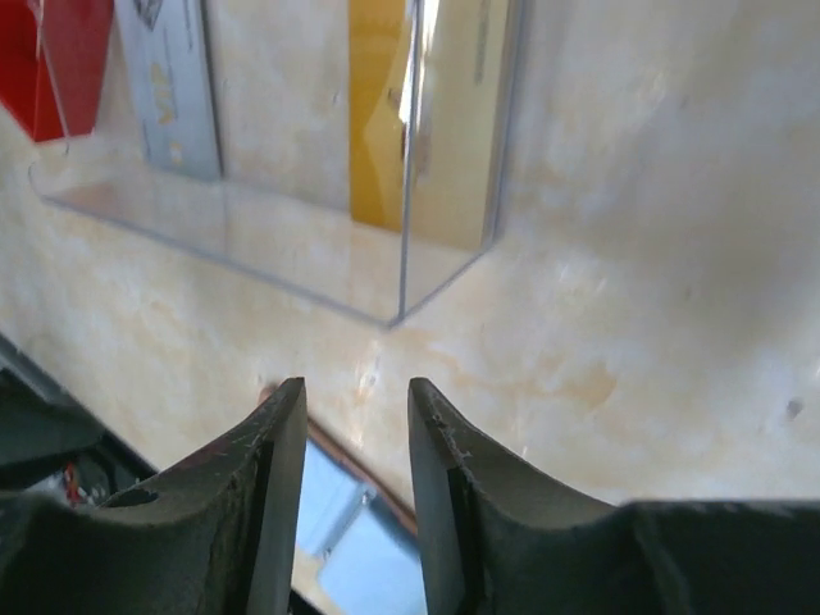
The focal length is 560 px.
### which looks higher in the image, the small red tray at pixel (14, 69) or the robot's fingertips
the small red tray at pixel (14, 69)

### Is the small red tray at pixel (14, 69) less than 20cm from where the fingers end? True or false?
false

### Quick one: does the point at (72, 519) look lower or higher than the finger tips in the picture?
lower

